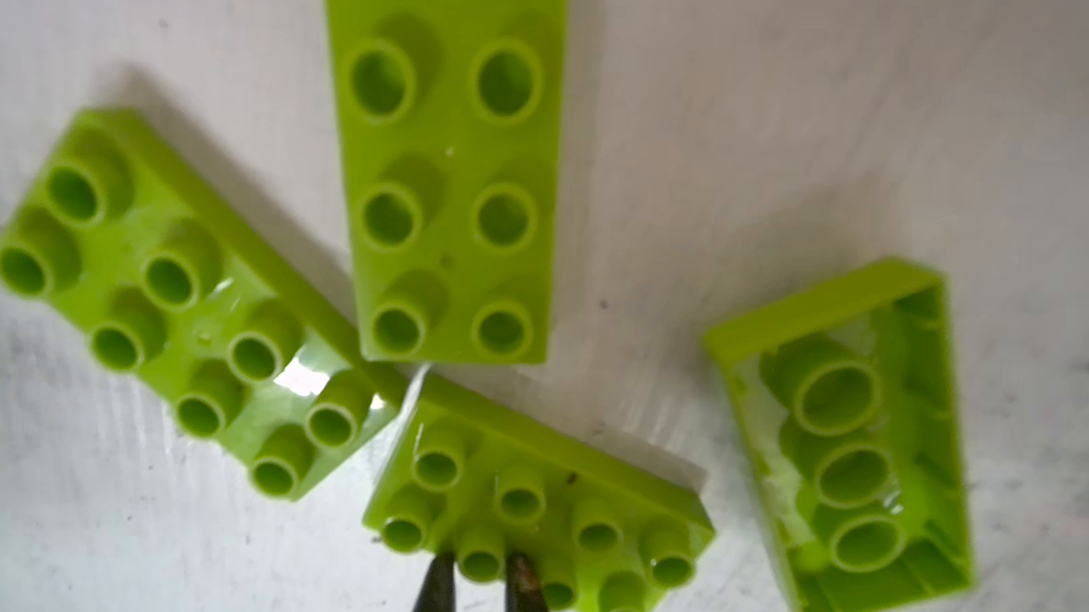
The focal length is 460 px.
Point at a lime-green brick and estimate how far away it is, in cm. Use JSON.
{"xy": [836, 364], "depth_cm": 7.5}
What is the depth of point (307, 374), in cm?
8.4
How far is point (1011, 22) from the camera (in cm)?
7.0
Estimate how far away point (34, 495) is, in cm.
10.5
